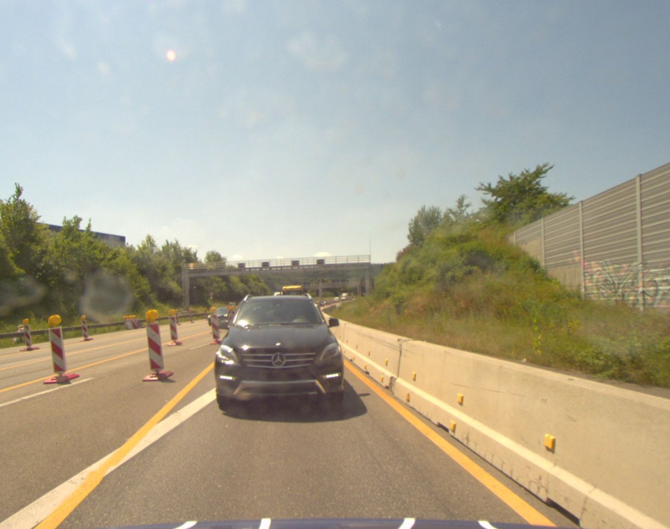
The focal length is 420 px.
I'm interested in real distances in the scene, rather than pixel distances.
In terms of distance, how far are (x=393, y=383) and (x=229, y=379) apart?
2.97 m

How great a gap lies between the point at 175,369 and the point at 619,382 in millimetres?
9861

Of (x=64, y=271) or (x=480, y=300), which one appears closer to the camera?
(x=480, y=300)

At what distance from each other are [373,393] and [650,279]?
14645mm

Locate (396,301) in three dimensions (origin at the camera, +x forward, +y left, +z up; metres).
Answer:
(27.67, -3.61, -2.43)

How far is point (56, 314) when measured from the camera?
106ft

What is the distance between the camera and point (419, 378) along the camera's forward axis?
605cm

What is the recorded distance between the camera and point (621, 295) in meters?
19.3

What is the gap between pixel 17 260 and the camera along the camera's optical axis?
109 feet

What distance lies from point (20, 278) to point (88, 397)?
30.9 meters

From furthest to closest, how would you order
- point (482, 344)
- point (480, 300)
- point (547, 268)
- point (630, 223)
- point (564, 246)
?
1. point (547, 268)
2. point (564, 246)
3. point (480, 300)
4. point (630, 223)
5. point (482, 344)

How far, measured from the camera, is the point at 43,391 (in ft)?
26.8

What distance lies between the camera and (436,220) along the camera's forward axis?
59.6 m

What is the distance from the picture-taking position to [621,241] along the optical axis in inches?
772

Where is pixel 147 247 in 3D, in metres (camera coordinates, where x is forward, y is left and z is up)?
(65.52, 30.81, 2.79)

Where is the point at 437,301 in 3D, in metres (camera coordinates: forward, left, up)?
(23.37, -5.13, -2.02)

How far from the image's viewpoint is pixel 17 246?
34.2 meters

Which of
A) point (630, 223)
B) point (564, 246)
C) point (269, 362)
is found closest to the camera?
point (269, 362)

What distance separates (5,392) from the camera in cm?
821

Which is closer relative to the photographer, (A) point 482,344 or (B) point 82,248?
(A) point 482,344

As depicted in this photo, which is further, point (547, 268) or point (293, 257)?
point (293, 257)

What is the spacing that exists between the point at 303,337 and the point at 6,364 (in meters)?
13.6

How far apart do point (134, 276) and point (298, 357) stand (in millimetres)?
53030
